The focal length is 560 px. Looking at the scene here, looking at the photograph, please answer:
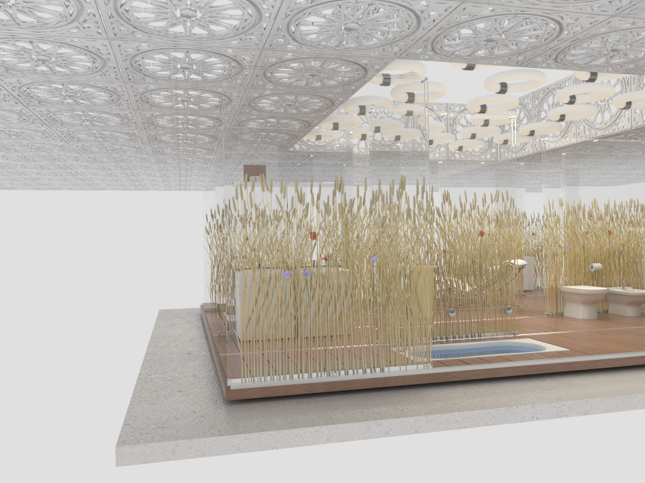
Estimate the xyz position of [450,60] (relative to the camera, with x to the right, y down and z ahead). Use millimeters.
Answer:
(1171, -1655, 5104)

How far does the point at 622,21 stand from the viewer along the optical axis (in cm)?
424

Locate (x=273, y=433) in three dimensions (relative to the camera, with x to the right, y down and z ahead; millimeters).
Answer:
(-344, 1354, 3931)

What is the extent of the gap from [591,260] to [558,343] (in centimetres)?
275

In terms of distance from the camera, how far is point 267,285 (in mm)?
4600

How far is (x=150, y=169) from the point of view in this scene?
12.4 meters

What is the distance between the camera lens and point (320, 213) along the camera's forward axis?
471 centimetres

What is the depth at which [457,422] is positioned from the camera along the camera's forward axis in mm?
4279

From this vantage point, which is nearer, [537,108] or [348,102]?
[348,102]

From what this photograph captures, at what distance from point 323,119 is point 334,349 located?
1953 mm

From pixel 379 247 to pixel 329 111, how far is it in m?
1.24

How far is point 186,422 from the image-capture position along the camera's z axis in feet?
13.6

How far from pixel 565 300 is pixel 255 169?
564 centimetres

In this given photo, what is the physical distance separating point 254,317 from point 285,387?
65 centimetres

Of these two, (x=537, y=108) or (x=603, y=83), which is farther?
(x=537, y=108)

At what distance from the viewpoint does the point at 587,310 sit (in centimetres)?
781

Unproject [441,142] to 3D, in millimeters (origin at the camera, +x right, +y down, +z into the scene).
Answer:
(1349, -1127, 6347)

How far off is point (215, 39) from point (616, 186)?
6.65m

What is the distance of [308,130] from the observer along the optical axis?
468cm

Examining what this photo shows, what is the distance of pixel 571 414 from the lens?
4.53 metres

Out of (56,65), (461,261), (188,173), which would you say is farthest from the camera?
(188,173)

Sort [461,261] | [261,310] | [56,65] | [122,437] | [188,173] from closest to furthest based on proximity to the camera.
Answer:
[122,437] < [261,310] < [56,65] < [461,261] < [188,173]

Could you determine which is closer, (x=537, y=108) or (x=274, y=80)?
(x=274, y=80)
